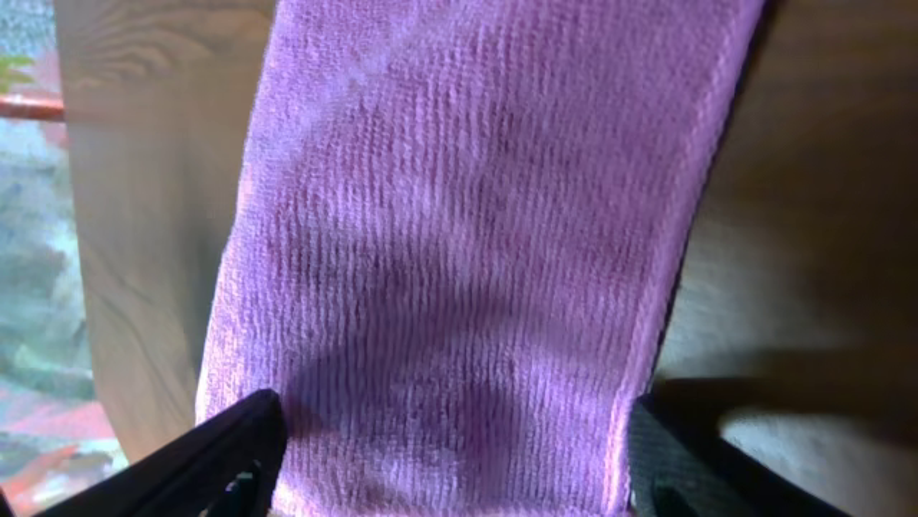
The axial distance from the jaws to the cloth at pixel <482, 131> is 2 centimetres.
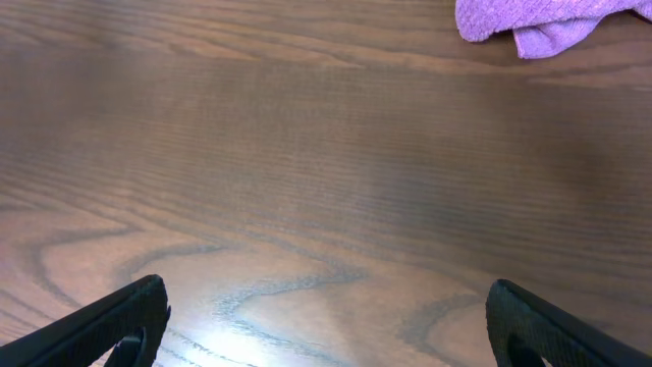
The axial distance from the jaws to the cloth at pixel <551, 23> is 22 centimetres.
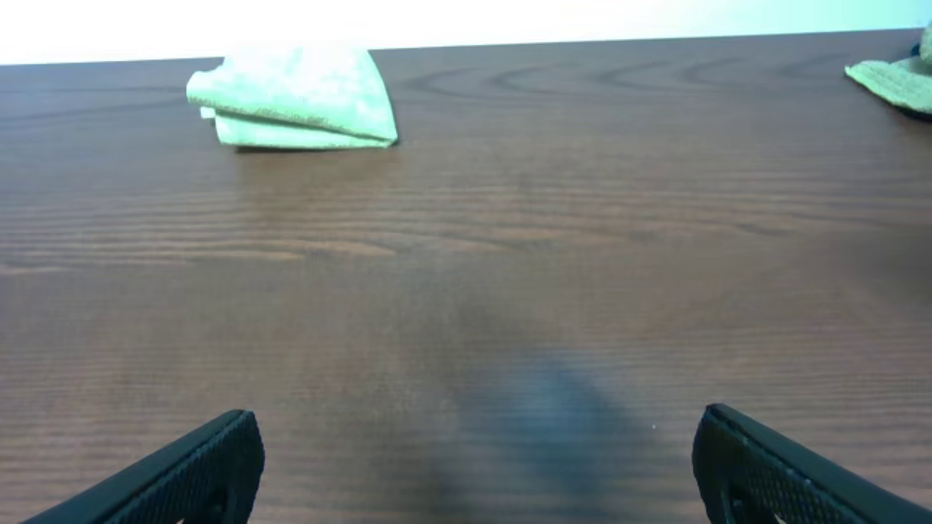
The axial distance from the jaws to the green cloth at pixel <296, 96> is 33 centimetres.
